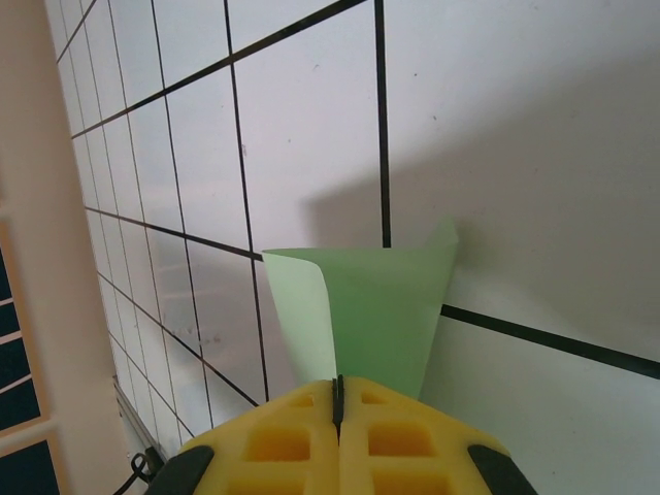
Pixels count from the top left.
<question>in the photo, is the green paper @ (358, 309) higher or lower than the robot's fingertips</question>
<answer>higher</answer>
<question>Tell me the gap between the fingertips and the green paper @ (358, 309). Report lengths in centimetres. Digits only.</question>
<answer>2.2</answer>
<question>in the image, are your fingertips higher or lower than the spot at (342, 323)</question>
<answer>lower</answer>
